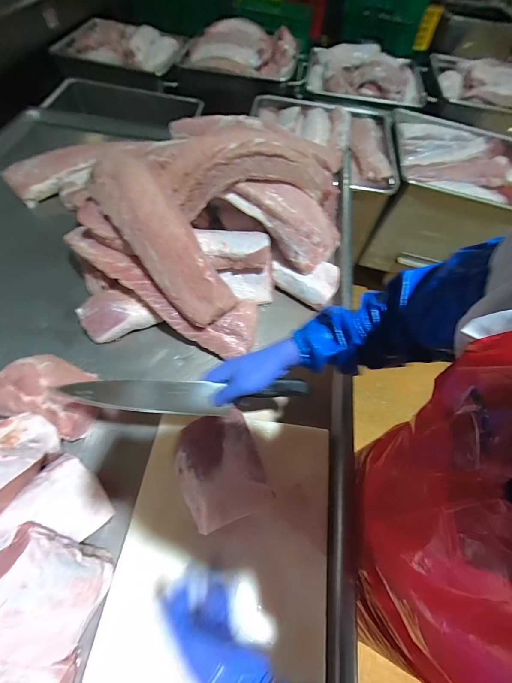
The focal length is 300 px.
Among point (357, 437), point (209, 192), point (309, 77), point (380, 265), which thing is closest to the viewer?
point (209, 192)

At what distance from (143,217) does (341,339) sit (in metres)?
0.399

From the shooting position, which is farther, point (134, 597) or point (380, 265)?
point (380, 265)

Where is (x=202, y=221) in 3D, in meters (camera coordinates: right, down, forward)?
(-0.122, -0.273, 0.684)

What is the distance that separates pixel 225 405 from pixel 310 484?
20.5cm

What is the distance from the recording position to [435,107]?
158.5cm

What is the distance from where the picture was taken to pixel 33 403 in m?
0.500

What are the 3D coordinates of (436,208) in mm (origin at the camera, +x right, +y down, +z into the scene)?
(735, -541, 1230)

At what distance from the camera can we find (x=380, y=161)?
121.5 centimetres

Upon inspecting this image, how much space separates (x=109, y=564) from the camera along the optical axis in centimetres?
43.3

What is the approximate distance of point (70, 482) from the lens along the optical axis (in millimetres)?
441

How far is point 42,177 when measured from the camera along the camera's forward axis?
2.645 feet

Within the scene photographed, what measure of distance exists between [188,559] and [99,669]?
0.148 meters

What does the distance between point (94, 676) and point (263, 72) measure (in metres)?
2.356

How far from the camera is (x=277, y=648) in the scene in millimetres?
391

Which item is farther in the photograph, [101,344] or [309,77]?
[309,77]

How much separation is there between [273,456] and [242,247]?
1.327 feet

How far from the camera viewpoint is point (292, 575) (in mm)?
446

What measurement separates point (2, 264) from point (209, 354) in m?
0.566

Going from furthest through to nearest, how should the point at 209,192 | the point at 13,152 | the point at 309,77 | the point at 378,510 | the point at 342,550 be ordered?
the point at 309,77, the point at 13,152, the point at 209,192, the point at 342,550, the point at 378,510

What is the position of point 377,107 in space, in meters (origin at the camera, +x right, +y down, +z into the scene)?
(0.647, -1.246, 1.611)

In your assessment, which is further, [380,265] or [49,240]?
[380,265]

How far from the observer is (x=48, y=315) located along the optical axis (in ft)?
2.165
